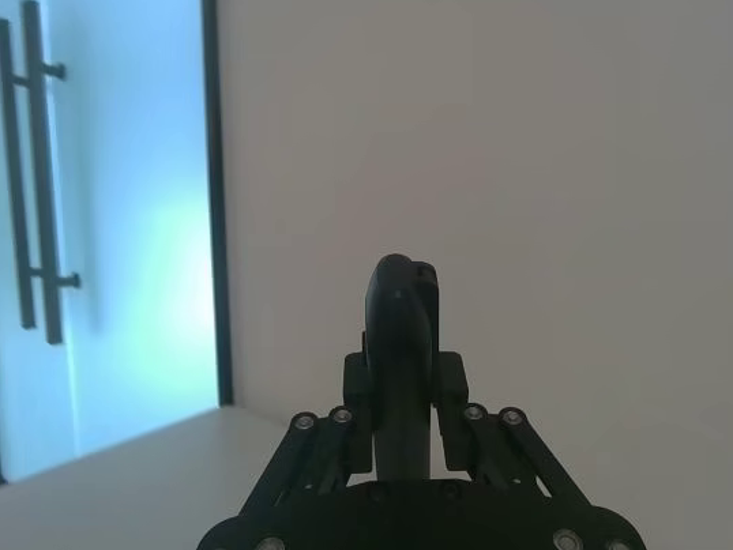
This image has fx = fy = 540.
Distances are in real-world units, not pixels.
pixel <562, 526> / pixel <106, 434> distance	71.4 inches
can see the dark handle	YES
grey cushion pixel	Not in the image
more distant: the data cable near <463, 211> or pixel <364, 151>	Not visible
